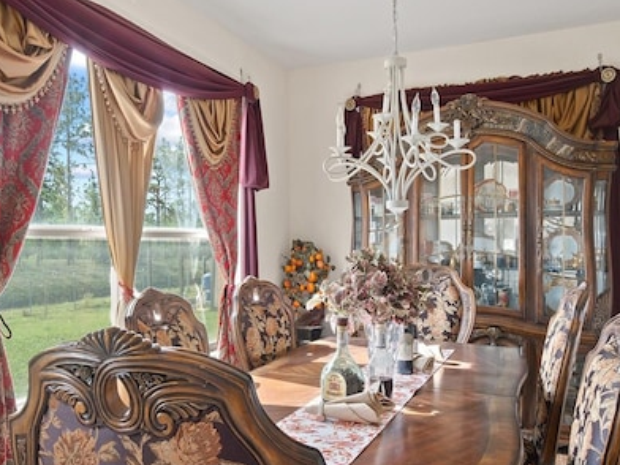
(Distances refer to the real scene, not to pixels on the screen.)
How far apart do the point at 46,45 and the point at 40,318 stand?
1142mm

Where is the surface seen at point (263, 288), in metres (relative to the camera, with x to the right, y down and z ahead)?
(-0.23, 0.27, 3.05)

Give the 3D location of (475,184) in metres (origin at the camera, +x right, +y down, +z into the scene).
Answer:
(1.05, -0.30, 4.24)

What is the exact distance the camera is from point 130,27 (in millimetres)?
3024

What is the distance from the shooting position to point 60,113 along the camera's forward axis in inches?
108

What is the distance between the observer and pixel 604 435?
1330 mm

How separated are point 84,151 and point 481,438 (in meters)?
2.17

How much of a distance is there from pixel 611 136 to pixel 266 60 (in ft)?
7.70

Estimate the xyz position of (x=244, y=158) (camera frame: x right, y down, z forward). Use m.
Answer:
(-0.44, -0.48, 4.20)

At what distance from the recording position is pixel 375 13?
155 inches

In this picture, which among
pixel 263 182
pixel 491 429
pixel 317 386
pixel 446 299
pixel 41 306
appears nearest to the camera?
pixel 491 429

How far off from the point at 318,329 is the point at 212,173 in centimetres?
144

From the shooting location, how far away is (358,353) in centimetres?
295

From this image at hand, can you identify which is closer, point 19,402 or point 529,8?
point 19,402

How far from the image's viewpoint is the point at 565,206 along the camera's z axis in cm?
410

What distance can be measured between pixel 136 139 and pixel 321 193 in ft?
7.04

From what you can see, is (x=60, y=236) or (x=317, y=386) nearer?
(x=317, y=386)

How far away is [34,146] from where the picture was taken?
93.7 inches

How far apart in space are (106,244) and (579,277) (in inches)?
111

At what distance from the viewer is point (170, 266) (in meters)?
3.64

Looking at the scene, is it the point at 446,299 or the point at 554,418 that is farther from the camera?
the point at 446,299

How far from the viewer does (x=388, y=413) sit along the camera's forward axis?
189 cm

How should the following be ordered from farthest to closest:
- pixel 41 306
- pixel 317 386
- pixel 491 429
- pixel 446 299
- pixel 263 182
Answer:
pixel 263 182 → pixel 446 299 → pixel 41 306 → pixel 317 386 → pixel 491 429
